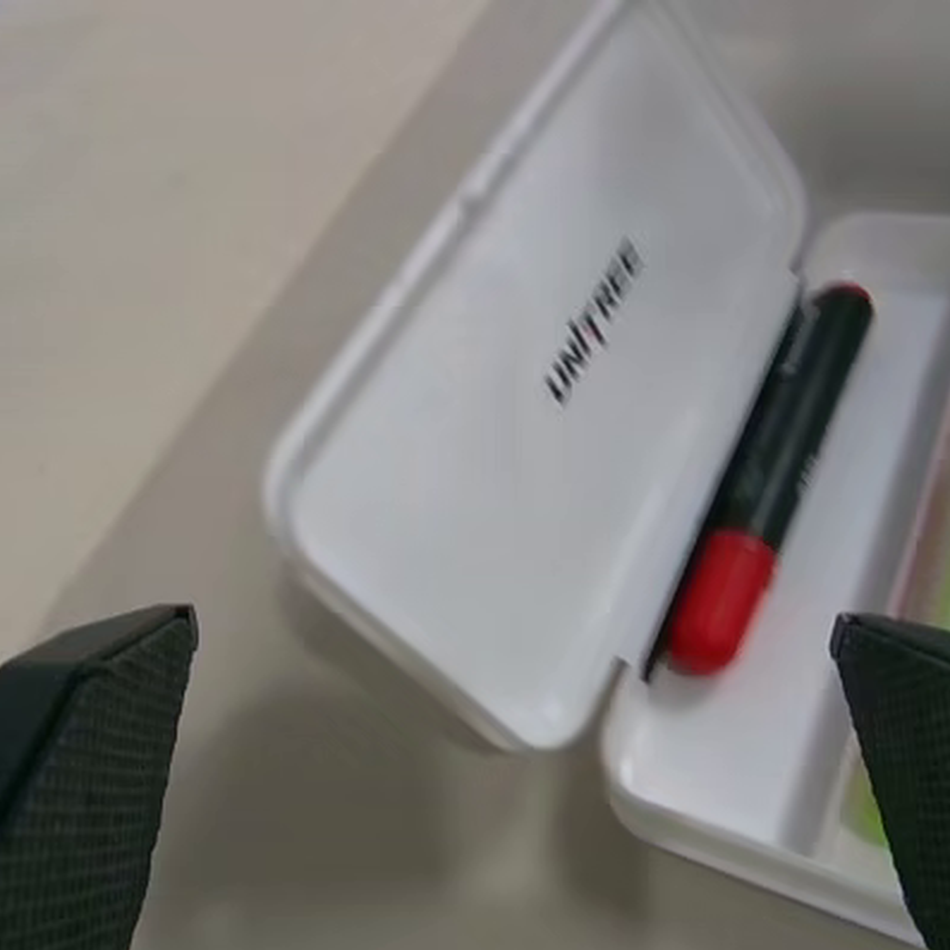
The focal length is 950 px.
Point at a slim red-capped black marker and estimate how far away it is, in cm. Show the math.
Location: (762, 489)
Endpoints: (731, 464), (803, 493)
Apparent span = √((803 − 731)² + (493 − 464)²) = 78 px
Physical span ≈ 1.6 cm
Distance = focal length × physical span / apparent span = 950 × 1.6 / 78 = 19.5 cm
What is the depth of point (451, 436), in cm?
16.4
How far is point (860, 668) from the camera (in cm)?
10.0
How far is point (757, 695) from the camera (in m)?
0.191
